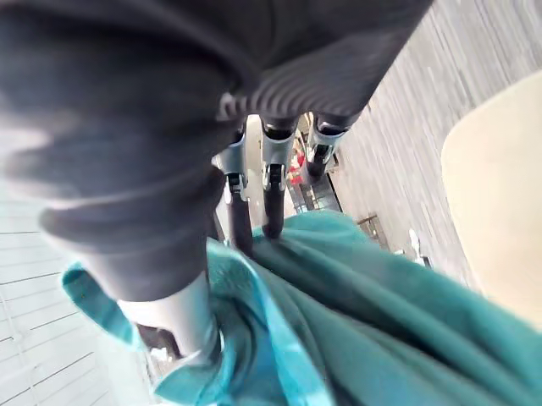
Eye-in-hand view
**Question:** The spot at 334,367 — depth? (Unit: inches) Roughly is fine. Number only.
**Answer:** 4

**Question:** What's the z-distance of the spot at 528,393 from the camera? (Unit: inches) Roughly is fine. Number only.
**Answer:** 4

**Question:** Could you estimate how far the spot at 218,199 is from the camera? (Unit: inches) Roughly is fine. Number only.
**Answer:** 3

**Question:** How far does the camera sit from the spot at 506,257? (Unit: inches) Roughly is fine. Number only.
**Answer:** 14

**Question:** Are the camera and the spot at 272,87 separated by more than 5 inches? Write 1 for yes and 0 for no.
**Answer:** 0

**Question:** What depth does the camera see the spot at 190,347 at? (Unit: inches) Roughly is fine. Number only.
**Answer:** 3

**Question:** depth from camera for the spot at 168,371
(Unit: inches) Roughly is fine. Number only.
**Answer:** 3

